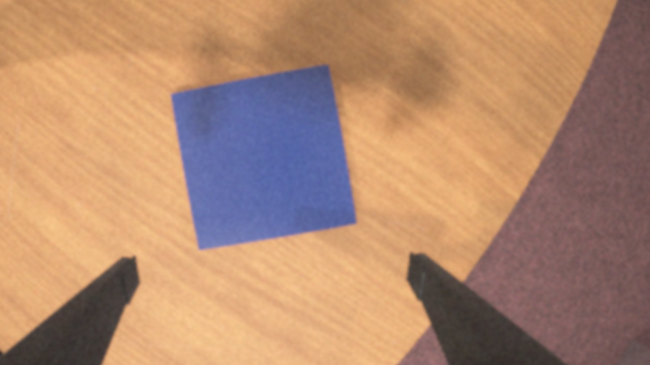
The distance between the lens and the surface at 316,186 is 226 millimeters.
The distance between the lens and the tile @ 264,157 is 222 millimeters.
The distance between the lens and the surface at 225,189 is 222 millimeters.
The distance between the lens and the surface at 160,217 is 227 millimeters.
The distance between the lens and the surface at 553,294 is 1054 millimeters.
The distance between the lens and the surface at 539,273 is 1045 millimeters.
